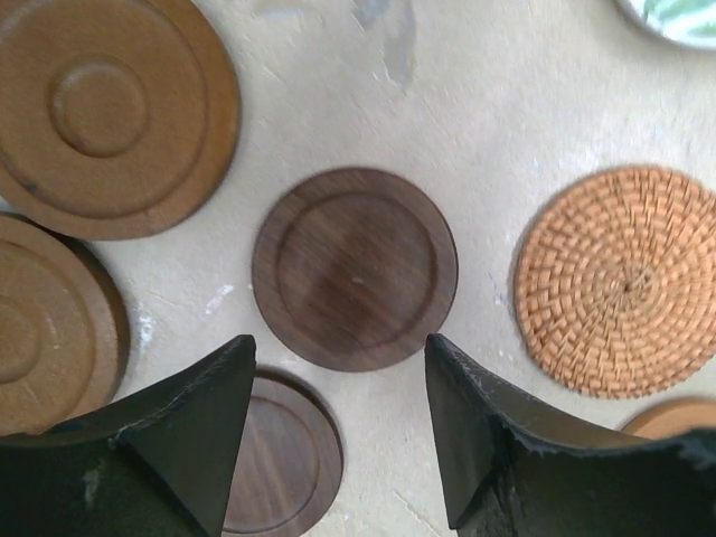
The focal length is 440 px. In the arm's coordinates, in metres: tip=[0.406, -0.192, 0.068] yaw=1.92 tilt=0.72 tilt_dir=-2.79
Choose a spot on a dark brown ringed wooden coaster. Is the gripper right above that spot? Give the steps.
Dark brown ringed wooden coaster: pixel (356, 256)
Where the gripper would land: (344, 317)
Offset right in the picture ≈ 0.005 m
Offset up in the picture ≈ 0.027 m
Picture right, in the arm's axes = (cos(yaw), sin(yaw)) = (cos(1.92), sin(1.92)) = (-0.342, 0.940)
Picture up, in the arm's axes = (-sin(yaw), cos(yaw)) = (-0.940, -0.342)
Move = offset right × picture right + offset up × picture up = 0.005 × (-0.342, 0.940) + 0.027 × (-0.940, -0.342) = (-0.027, -0.005) m
New position = tip + move = (0.406, -0.192) + (-0.027, -0.005) = (0.379, -0.197) m
Distance to move = √((-0.027)² + (-0.005)²) = 0.027 m
Lined up (within 0.02 m)? 0.027 ≥ 0.02, so no
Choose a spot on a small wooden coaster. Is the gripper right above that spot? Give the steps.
Small wooden coaster: pixel (63, 316)
Where the gripper would land: (344, 317)
Offset right in the picture ≈ -0.120 m
Offset up in the picture ≈ 0.002 m
Picture right, in the arm's axes = (cos(yaw), sin(yaw)) = (cos(1.92), sin(1.92)) = (-0.342, 0.940)
Picture up, in the arm's axes = (-sin(yaw), cos(yaw)) = (-0.940, -0.342)
Move = offset right × picture right + offset up × picture up = -0.120 × (-0.342, 0.940) + 0.002 × (-0.940, -0.342) = (0.039, -0.113) m
New position = tip + move = (0.406, -0.192) + (0.039, -0.113) = (0.445, -0.305) m
Distance to move = √(0.039² + (-0.113)²) = 0.120 m
Lined up (within 0.02 m)? 0.120 ≥ 0.02, so no
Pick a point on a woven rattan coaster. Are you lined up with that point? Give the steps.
Woven rattan coaster: pixel (615, 279)
Where the gripper would land: (344, 317)
Offset right in the picture ≈ 0.122 m
Offset up in the picture ≈ 0.016 m
Picture right, in the arm's axes = (cos(yaw), sin(yaw)) = (cos(1.92), sin(1.92)) = (-0.342, 0.940)
Picture up, in the arm's axes = (-sin(yaw), cos(yaw)) = (-0.940, -0.342)
Move = offset right × picture right + offset up × picture up = 0.122 × (-0.342, 0.940) + 0.016 × (-0.940, -0.342) = (-0.057, 0.109) m
New position = tip + move = (0.406, -0.192) + (-0.057, 0.109) = (0.349, -0.083) m
Distance to move = √((-0.057)² + 0.109²) = 0.123 m
Lined up (within 0.02 m)? 0.123 ≥ 0.02, so no
